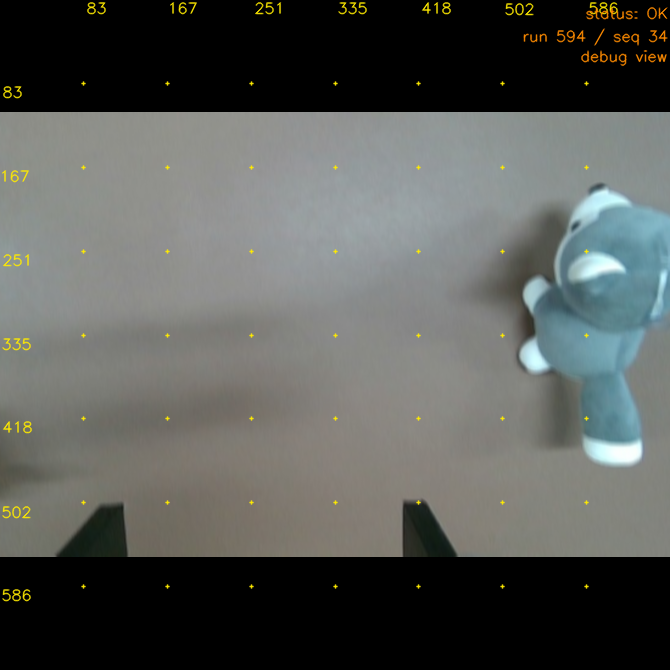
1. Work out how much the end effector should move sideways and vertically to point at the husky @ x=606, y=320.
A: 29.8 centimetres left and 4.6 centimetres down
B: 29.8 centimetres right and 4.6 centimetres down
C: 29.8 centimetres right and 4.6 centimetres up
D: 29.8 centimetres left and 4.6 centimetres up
C: 29.8 centimetres right and 4.6 centimetres up
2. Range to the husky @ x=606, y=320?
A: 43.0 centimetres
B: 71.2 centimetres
A: 43.0 centimetres
